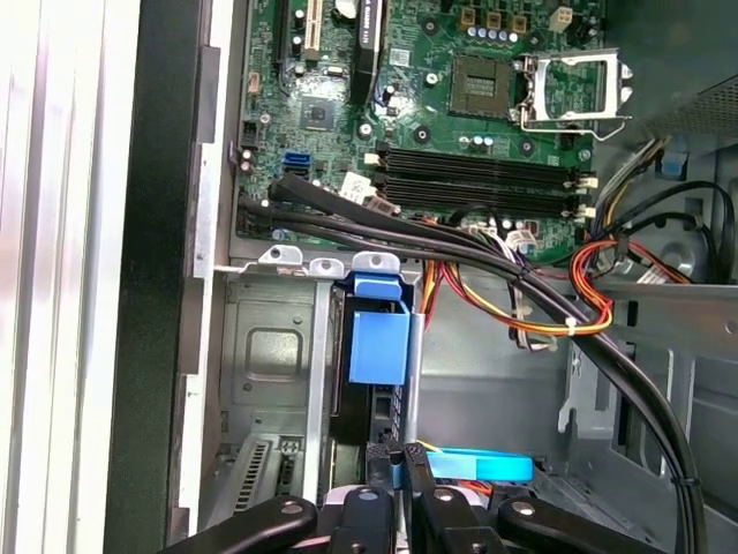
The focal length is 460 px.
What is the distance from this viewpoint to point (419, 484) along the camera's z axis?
12.4 centimetres

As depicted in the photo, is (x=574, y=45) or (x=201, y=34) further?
(x=574, y=45)

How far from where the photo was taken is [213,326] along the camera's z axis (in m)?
0.278

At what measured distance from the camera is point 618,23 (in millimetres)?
313

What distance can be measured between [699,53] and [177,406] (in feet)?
1.013

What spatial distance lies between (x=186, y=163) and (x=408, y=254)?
127mm

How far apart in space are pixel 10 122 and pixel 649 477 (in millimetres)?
449

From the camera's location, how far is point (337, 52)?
0.303 meters

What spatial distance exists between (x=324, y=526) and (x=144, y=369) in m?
0.075

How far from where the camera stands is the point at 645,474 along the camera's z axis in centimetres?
25.6

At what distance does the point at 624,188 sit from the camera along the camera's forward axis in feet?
1.051

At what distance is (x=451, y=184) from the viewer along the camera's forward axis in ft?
1.003

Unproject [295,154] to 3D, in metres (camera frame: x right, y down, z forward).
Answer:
(-0.048, -0.083, 0.297)

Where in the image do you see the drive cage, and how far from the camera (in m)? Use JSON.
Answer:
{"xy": [271, 347], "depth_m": 0.314}

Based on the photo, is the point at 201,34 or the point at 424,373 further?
the point at 424,373

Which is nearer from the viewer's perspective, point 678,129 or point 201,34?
point 201,34

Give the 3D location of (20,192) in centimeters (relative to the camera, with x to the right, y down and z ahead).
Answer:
(-23.0, -5.9, 29.7)

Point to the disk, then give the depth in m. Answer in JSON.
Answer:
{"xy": [379, 347], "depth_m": 0.166}

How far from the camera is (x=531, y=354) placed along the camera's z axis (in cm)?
34.0
